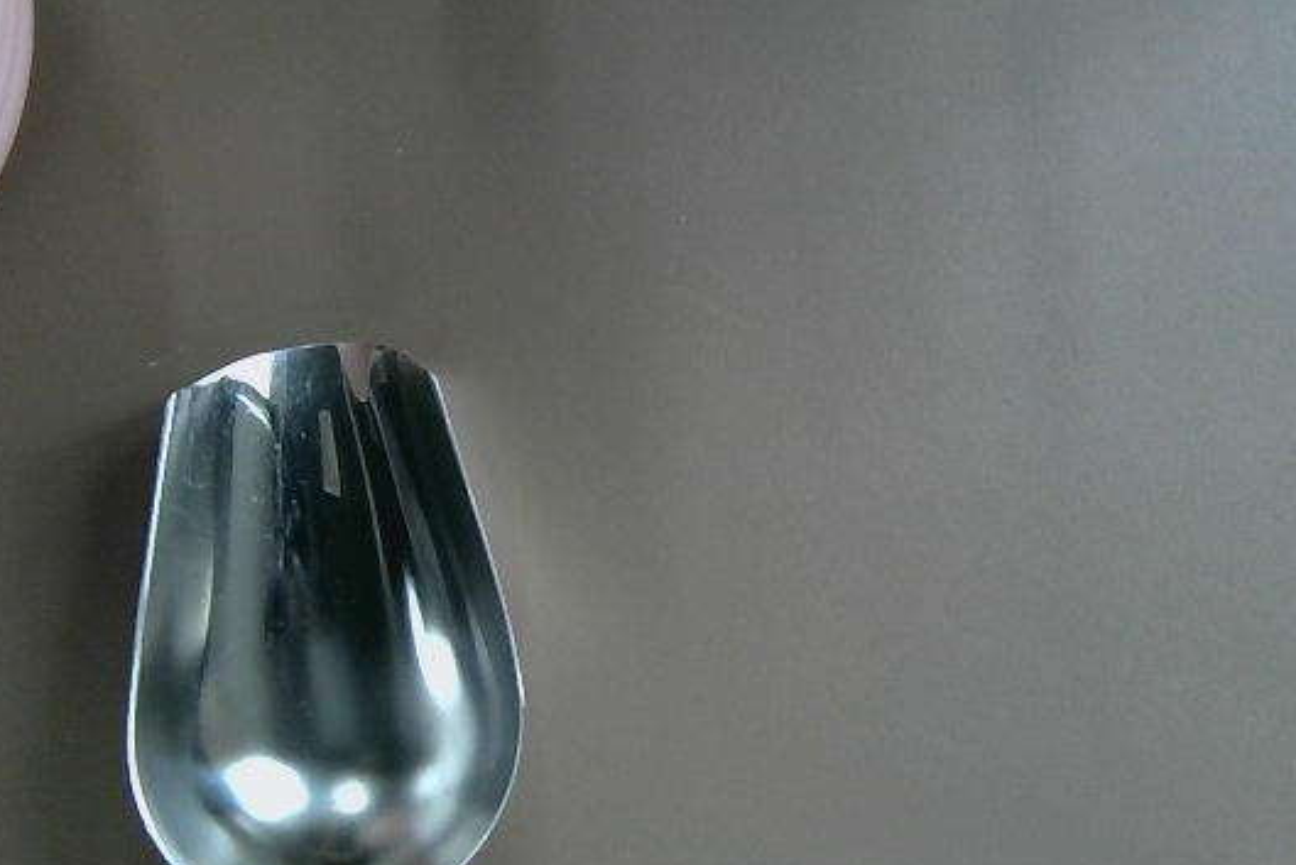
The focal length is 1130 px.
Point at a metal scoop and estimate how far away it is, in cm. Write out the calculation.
Location: (324, 719)
Opposite edges: (131, 708), (520, 708)
Size in the image = 520 - 131 = 389 px
Physical size ~ 9.9 cm
Distance = focal length * physical size / size in the image = 1130 * 9.9 / 389 = 28.8 cm
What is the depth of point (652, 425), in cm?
31.8
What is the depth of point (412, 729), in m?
0.297
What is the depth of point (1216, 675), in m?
0.328
